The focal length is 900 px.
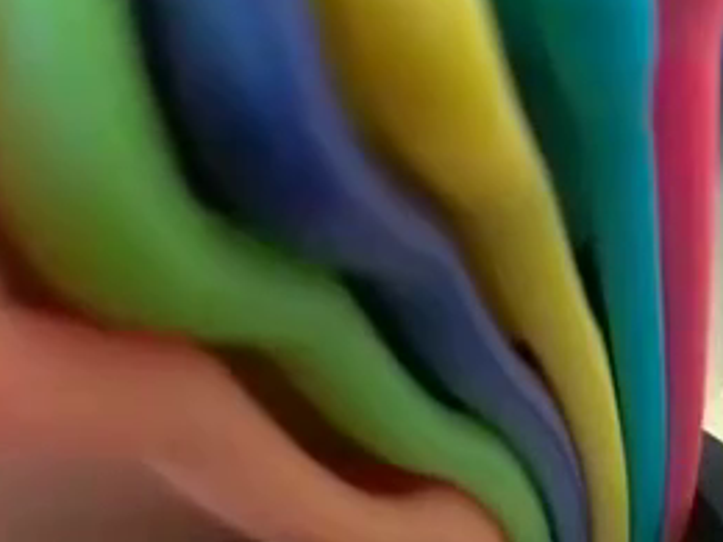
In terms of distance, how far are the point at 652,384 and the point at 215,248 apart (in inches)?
1.60

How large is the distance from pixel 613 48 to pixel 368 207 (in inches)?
0.83

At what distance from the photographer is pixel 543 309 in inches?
2.87

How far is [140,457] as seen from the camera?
0.236ft

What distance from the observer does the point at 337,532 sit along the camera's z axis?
74 millimetres

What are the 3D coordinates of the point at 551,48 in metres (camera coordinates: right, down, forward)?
(0.014, -0.016, 0.063)

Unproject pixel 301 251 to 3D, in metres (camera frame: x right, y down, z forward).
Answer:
(-0.004, -0.001, 0.068)

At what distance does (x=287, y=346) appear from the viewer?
0.232 feet

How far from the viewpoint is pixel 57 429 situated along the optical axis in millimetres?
69

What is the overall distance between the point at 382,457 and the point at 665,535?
2.9 cm

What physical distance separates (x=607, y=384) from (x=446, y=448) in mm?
16

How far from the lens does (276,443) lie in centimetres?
7.3

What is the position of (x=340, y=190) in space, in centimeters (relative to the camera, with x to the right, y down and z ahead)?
(-0.1, -0.6, 6.5)

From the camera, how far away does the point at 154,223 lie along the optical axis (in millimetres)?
64

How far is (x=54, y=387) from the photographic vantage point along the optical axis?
68 mm

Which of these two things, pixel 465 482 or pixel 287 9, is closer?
pixel 287 9

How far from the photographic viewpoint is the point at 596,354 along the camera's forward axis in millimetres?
76

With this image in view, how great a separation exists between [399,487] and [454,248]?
0.074 ft

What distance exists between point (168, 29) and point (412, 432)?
37 millimetres
